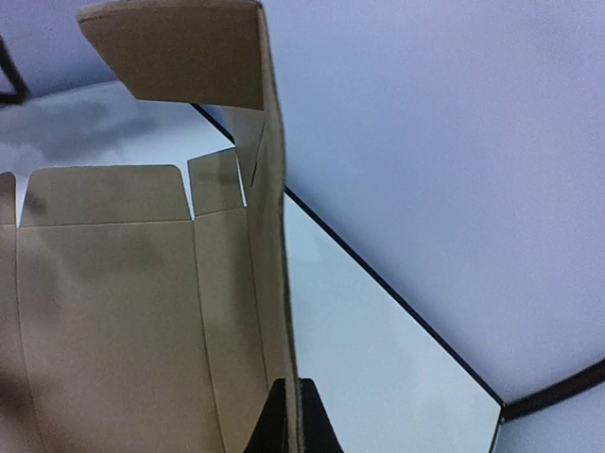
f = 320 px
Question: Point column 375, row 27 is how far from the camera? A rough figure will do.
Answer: 42 centimetres

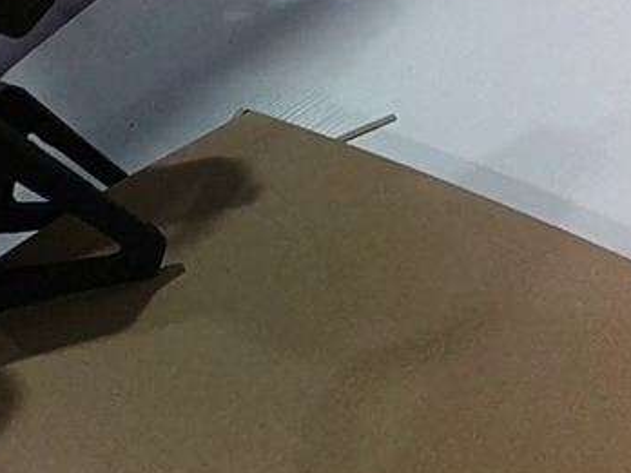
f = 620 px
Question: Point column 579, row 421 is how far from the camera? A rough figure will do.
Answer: 16 centimetres

